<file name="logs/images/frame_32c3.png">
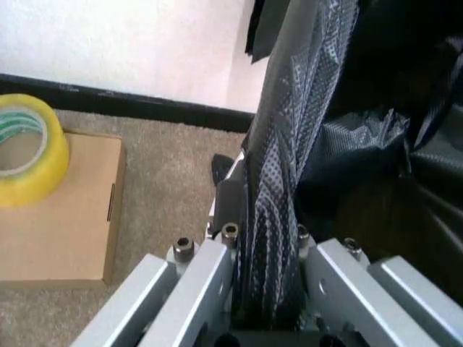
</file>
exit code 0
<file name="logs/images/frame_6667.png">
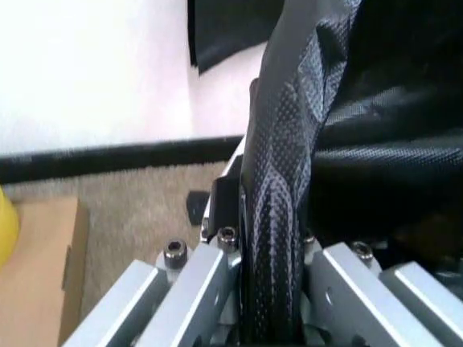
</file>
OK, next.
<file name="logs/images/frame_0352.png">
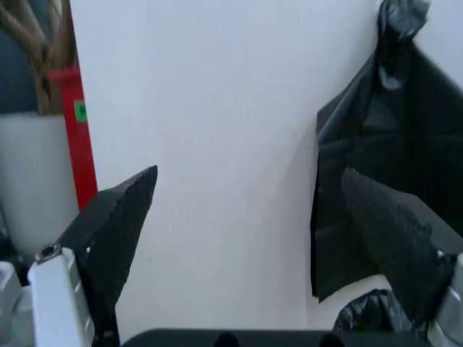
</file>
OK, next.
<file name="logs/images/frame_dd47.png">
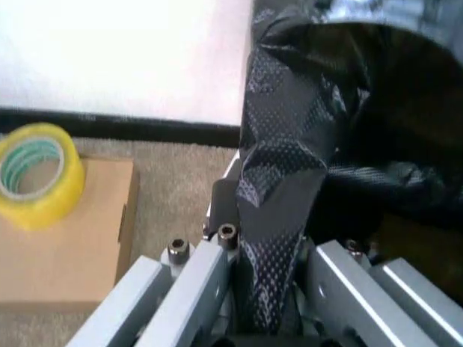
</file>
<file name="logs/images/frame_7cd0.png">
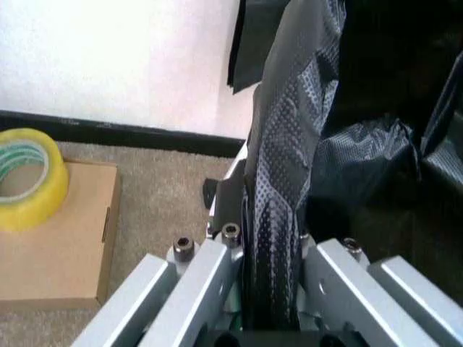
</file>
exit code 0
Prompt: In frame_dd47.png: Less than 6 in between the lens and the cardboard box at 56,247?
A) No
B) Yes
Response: A

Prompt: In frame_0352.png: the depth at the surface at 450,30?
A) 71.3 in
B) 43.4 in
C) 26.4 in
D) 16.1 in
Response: D

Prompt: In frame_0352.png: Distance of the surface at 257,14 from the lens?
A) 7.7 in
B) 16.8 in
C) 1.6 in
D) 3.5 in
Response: B

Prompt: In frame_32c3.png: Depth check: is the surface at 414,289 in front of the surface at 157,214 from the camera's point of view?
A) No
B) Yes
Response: B

